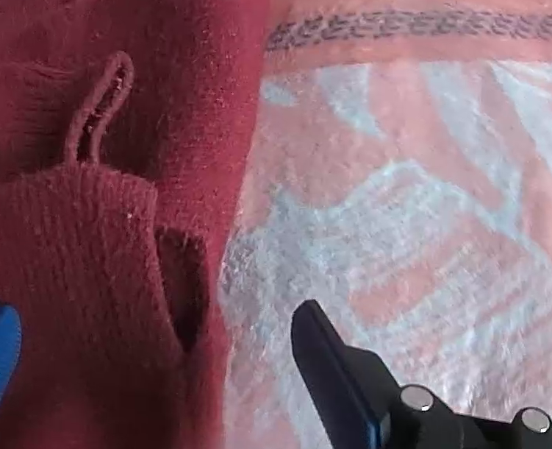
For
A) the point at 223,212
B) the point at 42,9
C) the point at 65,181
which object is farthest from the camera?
the point at 42,9

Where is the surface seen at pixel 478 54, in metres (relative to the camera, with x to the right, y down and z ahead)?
(0.092, -0.069, 0.174)

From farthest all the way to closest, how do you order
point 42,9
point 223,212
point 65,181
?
point 42,9, point 223,212, point 65,181

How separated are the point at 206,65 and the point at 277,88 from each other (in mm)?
34

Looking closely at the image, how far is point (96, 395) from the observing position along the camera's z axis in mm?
142

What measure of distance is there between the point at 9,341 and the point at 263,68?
0.146 meters

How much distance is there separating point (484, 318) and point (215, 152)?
0.116 metres

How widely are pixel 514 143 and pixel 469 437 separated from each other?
0.409 feet

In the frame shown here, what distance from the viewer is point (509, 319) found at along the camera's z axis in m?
0.150

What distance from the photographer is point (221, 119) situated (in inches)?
6.33

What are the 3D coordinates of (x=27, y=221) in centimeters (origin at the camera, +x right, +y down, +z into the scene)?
(-8.5, 0.0, 13.9)

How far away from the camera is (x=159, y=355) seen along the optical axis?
0.458ft

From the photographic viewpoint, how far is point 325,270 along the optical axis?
0.163 meters

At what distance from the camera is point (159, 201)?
151 mm

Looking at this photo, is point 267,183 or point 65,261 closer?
point 65,261

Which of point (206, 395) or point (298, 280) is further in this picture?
point (298, 280)

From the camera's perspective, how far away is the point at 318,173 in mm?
172

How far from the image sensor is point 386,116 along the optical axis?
17.2 centimetres

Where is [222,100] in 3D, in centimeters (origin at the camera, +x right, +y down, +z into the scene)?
(-1.9, -4.5, 16.1)

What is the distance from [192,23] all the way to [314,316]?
0.122 m

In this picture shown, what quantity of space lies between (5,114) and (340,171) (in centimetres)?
16.2

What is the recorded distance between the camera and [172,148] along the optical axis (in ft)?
0.514

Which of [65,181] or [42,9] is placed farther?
[42,9]
